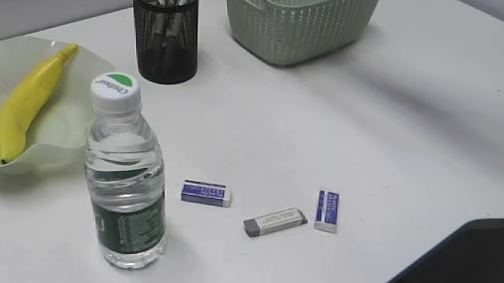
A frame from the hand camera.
Operator: Wider than 2 centimeters? I mean the bottle.
Robot: Yep.
Operator: the depth at the pen holder? Answer in centimeters. Roughly is fine. Leave out the unit.
Robot: 57
Operator: What's the z-distance of the eraser at (292, 217) from the camera? Answer in centimeters. Roughly is fine. Leave out the unit.
Robot: 47
